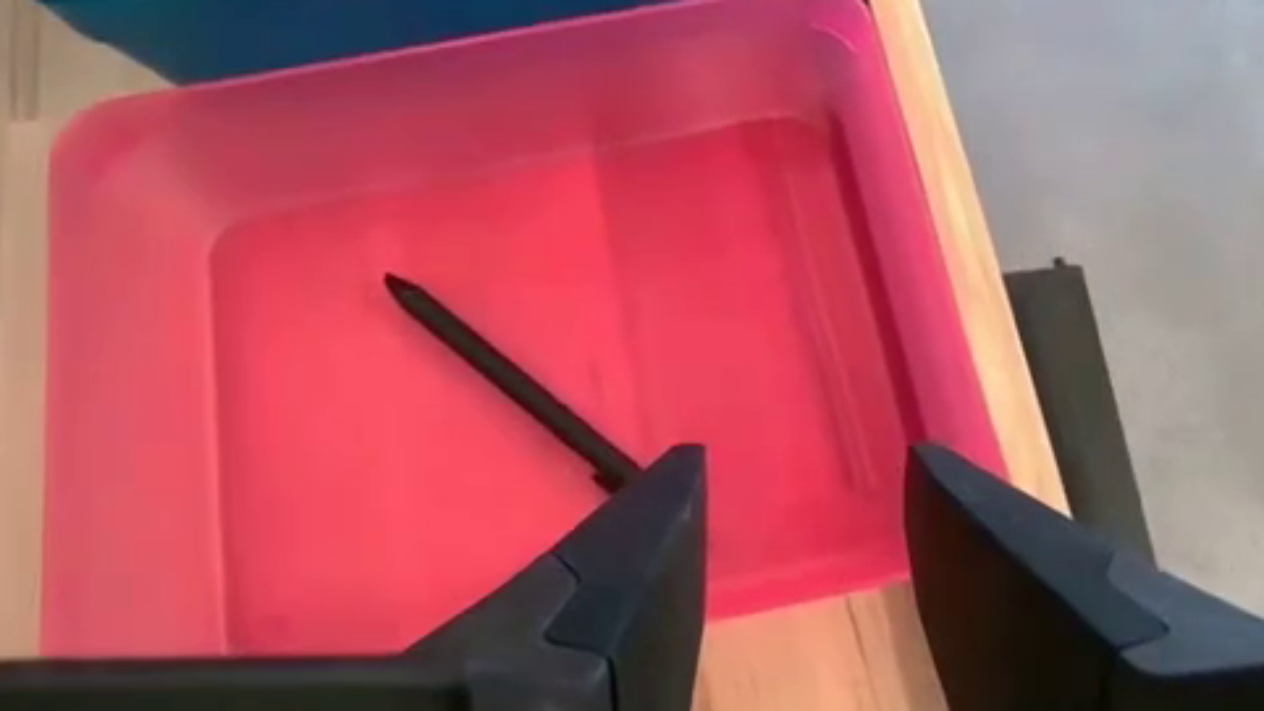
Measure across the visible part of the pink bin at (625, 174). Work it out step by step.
Actual size ≈ 25.5 cm
Edges: (47, 422), (942, 268)
Size in pixels = √((942 − 47)² + (422 − 268)²) = 908 px
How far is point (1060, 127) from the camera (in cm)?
132.8
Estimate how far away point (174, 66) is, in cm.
31.6
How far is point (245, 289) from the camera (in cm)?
31.4
